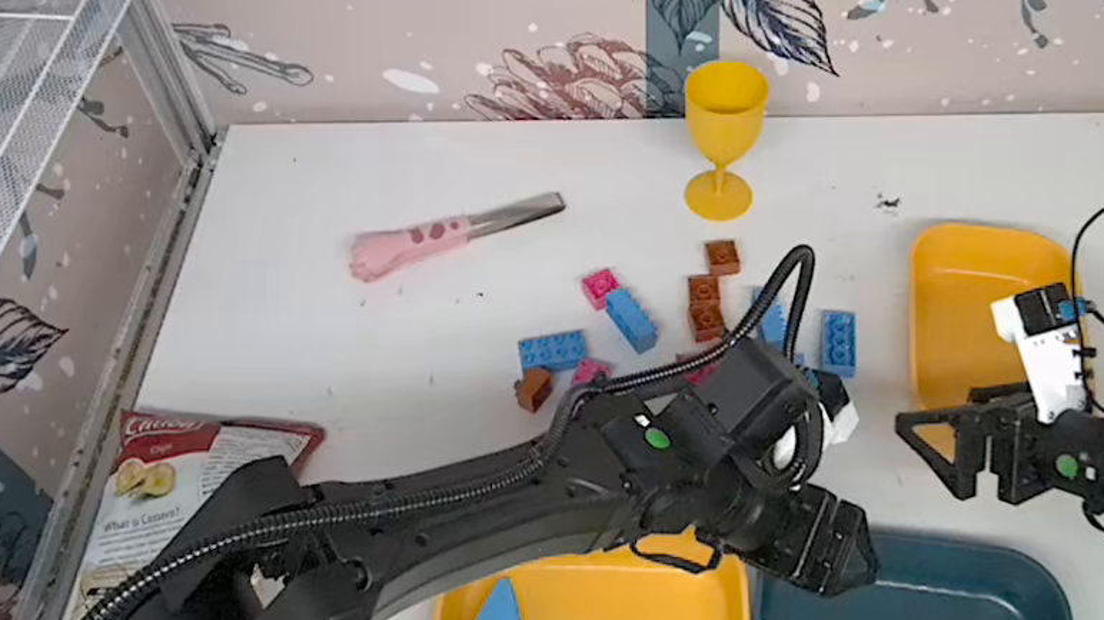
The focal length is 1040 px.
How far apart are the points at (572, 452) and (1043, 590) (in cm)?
46.7
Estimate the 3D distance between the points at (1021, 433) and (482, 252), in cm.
62.0
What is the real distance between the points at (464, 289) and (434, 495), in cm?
60.0
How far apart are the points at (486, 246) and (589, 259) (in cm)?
12.3
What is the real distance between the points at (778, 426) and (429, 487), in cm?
24.3
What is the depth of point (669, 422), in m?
0.67
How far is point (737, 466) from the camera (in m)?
0.69
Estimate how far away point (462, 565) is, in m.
0.52
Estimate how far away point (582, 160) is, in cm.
125.0
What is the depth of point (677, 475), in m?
0.59
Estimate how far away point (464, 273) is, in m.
1.11
